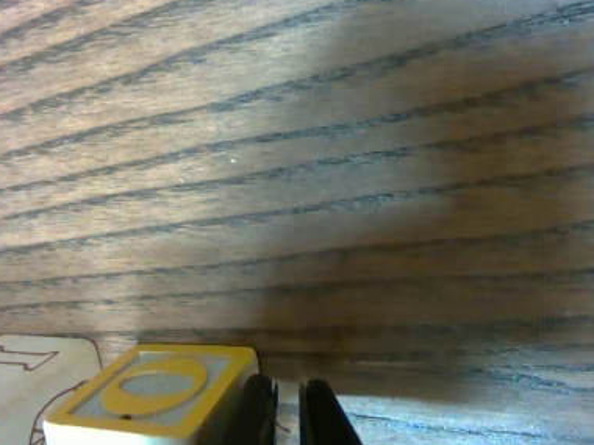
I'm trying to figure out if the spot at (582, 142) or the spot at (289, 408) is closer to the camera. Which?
The spot at (582, 142)
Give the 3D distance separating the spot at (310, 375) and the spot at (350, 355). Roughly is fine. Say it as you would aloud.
One centimetre
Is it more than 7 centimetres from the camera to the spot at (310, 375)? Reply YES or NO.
YES
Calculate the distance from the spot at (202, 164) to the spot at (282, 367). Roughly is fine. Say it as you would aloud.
Four centimetres
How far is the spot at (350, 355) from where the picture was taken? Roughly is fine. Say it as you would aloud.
Ten centimetres
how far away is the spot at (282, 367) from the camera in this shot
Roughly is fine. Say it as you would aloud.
Eleven centimetres
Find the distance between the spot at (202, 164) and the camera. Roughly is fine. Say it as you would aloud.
Ten centimetres
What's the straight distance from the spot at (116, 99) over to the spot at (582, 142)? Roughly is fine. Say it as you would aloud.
Eight centimetres
